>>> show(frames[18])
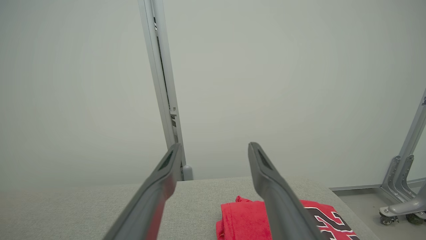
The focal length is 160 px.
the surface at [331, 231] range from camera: 237 millimeters
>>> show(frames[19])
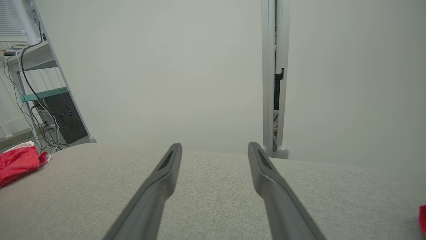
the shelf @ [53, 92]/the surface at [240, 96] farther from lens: The shelf @ [53, 92]
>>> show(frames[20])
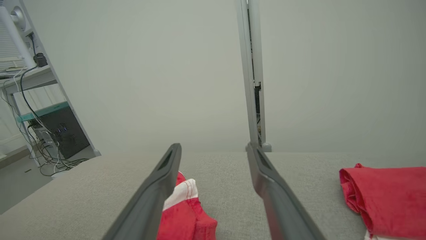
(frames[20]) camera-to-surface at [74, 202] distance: 361 millimeters
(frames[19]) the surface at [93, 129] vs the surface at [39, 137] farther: The surface at [39, 137]
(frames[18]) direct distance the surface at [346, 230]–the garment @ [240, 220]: 162 millimeters
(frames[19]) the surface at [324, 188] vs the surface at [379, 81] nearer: The surface at [324, 188]
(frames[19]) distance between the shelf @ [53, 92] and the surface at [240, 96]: 1661 millimeters
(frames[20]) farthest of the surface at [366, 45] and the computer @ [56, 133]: The computer @ [56, 133]
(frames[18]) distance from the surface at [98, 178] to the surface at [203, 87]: 612 millimeters
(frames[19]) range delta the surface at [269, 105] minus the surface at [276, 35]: 82 millimeters
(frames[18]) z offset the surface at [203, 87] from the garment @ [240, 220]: 340 millimeters
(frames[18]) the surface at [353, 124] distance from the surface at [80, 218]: 913 millimeters
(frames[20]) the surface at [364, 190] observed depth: 214 millimeters
